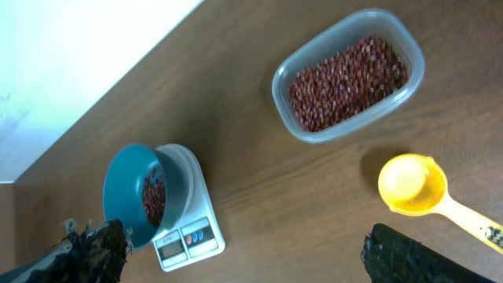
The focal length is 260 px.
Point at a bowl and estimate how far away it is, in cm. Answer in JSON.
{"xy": [372, 22], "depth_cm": 28.5}
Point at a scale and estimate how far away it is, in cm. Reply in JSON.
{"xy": [187, 243], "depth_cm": 44.8}
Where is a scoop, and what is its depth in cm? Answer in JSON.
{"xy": [413, 179], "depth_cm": 27.9}
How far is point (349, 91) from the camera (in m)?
0.318
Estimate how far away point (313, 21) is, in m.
0.402
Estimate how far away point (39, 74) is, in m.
0.576
